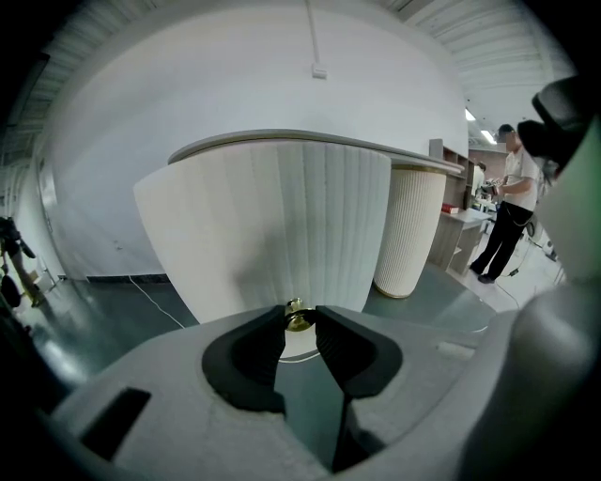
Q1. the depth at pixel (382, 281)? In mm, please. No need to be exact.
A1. 756 millimetres

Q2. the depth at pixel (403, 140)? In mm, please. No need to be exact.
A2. 808 millimetres

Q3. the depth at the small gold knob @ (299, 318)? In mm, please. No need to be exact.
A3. 94 millimetres

